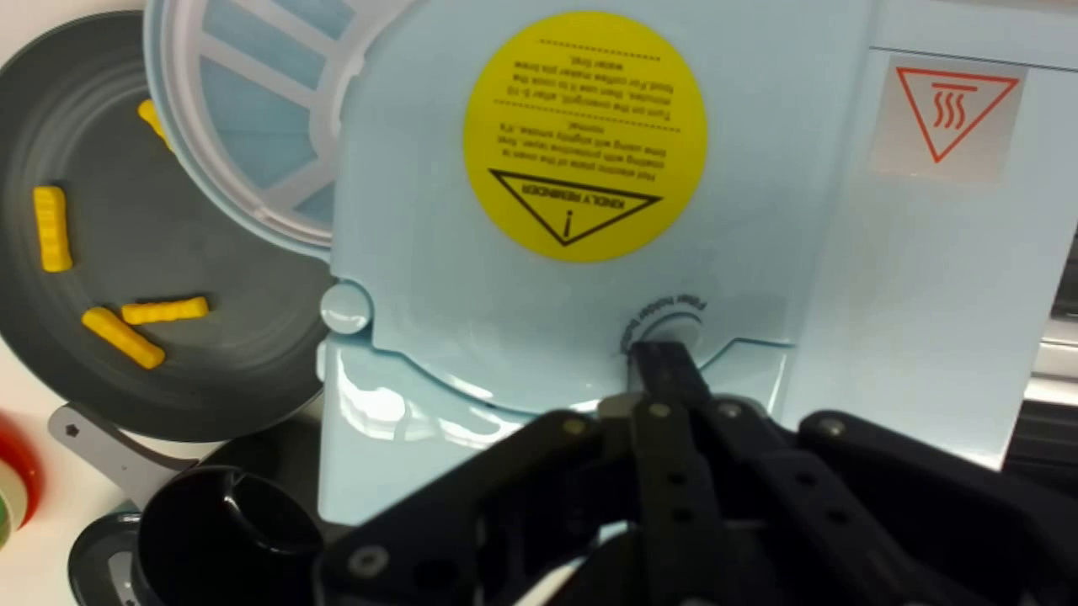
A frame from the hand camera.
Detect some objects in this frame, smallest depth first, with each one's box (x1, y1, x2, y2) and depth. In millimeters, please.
1. light blue breakfast machine: [147, 0, 1078, 524], 167 mm
2. yellow french fry: [33, 186, 73, 273], 383 mm
3. yellow french fry: [121, 296, 209, 325], 393 mm
4. dark gray frying pan: [0, 13, 331, 441], 394 mm
5. yellow french fry: [82, 307, 165, 369], 399 mm

